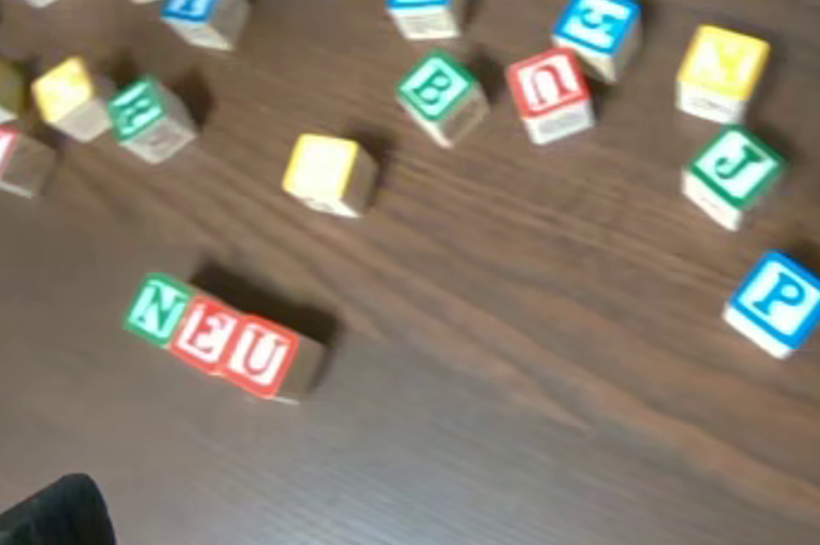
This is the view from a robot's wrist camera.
Prompt: Which side of the yellow block at (x=725, y=56) is the midpoint between the yellow block at (x=725, y=56) and the blank yellow cube at (x=72, y=92), left or right? Answer in JSON.
Response: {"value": "left"}

Prompt: If the arm picks up the yellow-faced cube at (x=333, y=170) and sets it down on the yellow block at (x=725, y=56), is its sideways motion in the image leftward? Answer in JSON.
Response: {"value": "no"}

Prompt: If you crop this photo from the bottom edge upward, is the yellow block at (x=725, y=56) the last of the two to be cut away, compared with the yellow-faced cube at (x=333, y=170)? Answer in JSON.
Response: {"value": "yes"}

Prompt: After a horizontal flip of the picture, would the yellow-faced cube at (x=333, y=170) sit further to the left or right than the blank yellow cube at (x=72, y=92)? Answer in JSON.
Response: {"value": "left"}

